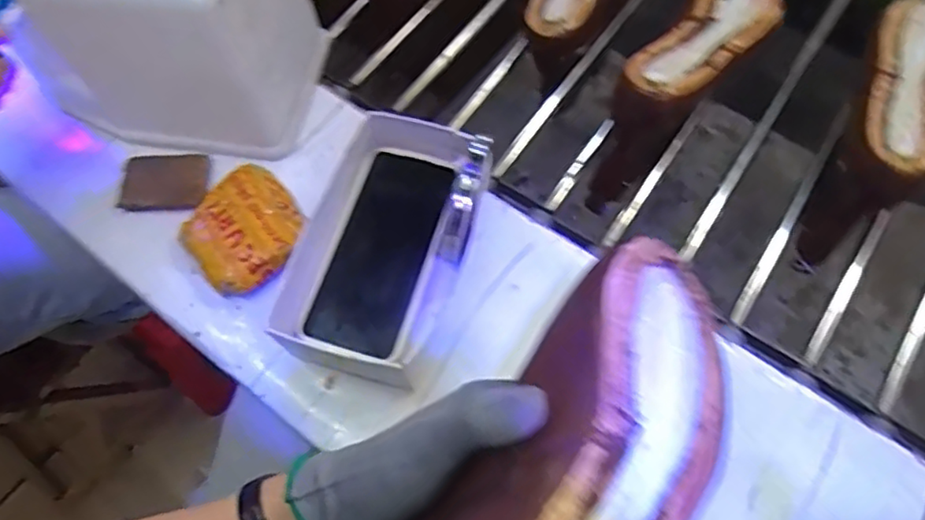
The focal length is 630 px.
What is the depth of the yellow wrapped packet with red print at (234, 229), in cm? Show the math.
Edge pixels: (199, 267), (289, 192)
True size ≈ 9.1 cm
Size in pixels = √((289 - 199)² + (267 - 192)²) = 117 px
Depth = focal length × true size / size in pixels = 630 × 9.1 / 117 = 49.0 cm
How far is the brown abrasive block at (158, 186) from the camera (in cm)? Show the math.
Edge pixels: (121, 184), (208, 181)
True size ≈ 7.2 cm
Size in pixels = √((208 - 121)² + (184 - 181)²) = 87 px
Depth = focal length × true size / size in pixels = 630 × 7.2 / 87 = 52.1 cm
